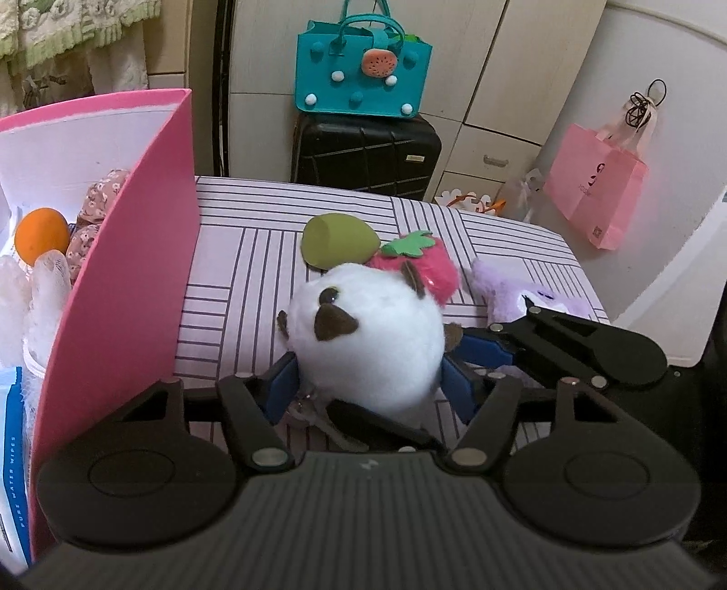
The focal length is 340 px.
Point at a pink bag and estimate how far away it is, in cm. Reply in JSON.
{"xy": [596, 177], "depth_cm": 70.3}
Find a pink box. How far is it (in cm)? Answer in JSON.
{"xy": [114, 345], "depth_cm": 8.6}
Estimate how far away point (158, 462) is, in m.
0.047
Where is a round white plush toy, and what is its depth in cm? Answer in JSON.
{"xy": [364, 332], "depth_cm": 12.5}
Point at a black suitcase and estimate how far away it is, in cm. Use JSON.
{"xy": [369, 154], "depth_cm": 73.0}
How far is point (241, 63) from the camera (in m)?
0.689
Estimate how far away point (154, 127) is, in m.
0.162
